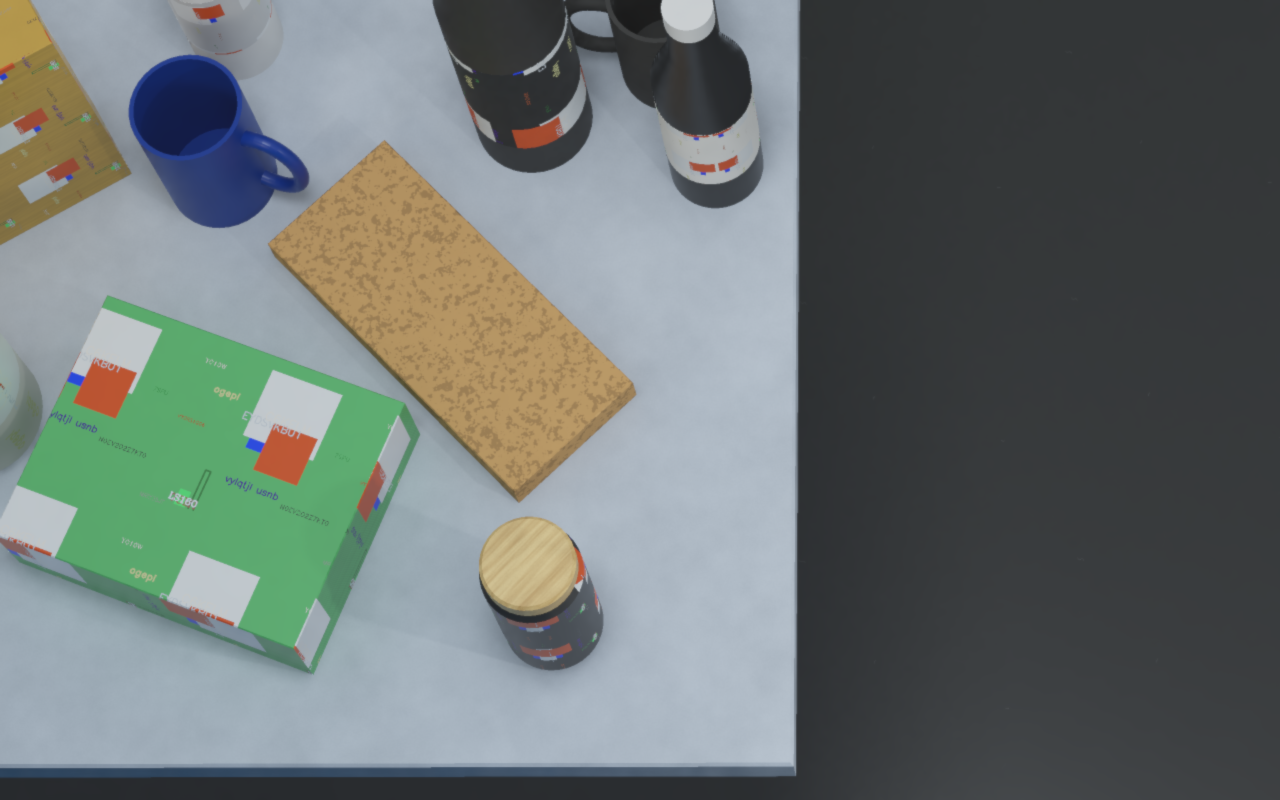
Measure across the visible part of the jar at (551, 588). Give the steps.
Real span ≈ 6.0 cm
Edges: (492, 612), (588, 574)
Span in pixels = √((588 − 492)² + (612 − 574)²) = 103 px
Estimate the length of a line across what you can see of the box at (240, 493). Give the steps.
Real span ≈ 21.3 cm
Edges: (48, 419), (371, 543)
Span in pixels = √((371 − 48)² + (543 − 419)²) = 346 px
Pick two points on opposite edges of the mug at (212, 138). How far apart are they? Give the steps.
Real span ≈ 7.1 cm
Edges: (158, 175), (252, 112)
Span in pixels = √((252 − 158)² + (175 − 112)²) = 113 px
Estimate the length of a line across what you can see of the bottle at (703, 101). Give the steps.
Real span ≈ 6.0 cm
Edges: (656, 109), (753, 94)
Span in pixels = √((753 − 656)² + (109 − 94)²) = 98 px
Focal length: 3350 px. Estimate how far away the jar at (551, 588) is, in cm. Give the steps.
Distance from the camera = focal length × real span / span in pixels = 3350 × 6.0 / 103 = 195.1 cm
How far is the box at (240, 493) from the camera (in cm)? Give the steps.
Distance from the camera = focal length × real span / span in pixels = 3350 × 21.3 / 346 = 206.2 cm
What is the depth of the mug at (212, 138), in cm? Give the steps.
Distance from the camera = focal length × real span / span in pixels = 3350 × 7.1 / 113 = 210.5 cm
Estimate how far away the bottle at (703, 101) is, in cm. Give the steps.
Distance from the camera = focal length × real span / span in pixels = 3350 × 6.0 / 98 = 205.1 cm
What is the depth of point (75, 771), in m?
2.066
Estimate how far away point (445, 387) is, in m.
2.087
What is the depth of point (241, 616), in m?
2.011
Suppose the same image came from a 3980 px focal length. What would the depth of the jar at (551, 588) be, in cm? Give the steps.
Distance from the camera = focal length × real span / span in pixels = 3980 × 6.0 / 103 = 231.8 cm
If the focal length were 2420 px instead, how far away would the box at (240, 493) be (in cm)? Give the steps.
Distance from the camera = focal length × real span / span in pixels = 2420 × 21.3 / 346 = 149.0 cm
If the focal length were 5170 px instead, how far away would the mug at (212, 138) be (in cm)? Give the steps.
Distance from the camera = focal length × real span / span in pixels = 5170 × 7.1 / 113 = 324.8 cm
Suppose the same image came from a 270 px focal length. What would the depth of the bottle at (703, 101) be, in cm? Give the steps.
Distance from the camera = focal length × real span / span in pixels = 270 × 6.0 / 98 = 16.5 cm
